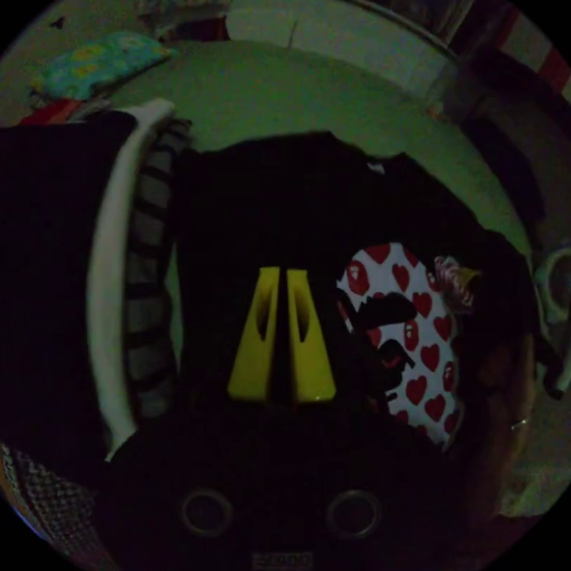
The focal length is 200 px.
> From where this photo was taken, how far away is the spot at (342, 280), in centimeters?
The distance from the camera to the spot at (342, 280) is 36.0cm.
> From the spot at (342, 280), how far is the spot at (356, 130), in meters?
As the crow flies, the spot at (342, 280) to the spot at (356, 130) is 0.512m.
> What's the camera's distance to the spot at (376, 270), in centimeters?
From the lens, the spot at (376, 270) is about 37.9cm away.
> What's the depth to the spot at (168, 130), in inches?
Seen from the camera, the spot at (168, 130) lies at a depth of 9.9in.
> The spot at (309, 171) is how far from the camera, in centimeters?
In camera coordinates, the spot at (309, 171) has a depth of 39.9cm.
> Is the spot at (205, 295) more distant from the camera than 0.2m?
Yes
